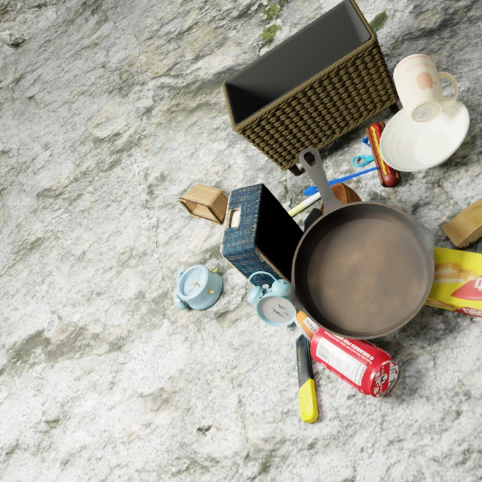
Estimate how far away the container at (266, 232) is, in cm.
113.6
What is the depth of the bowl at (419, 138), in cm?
115.8
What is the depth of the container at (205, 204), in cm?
140.2
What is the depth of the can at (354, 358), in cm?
98.4
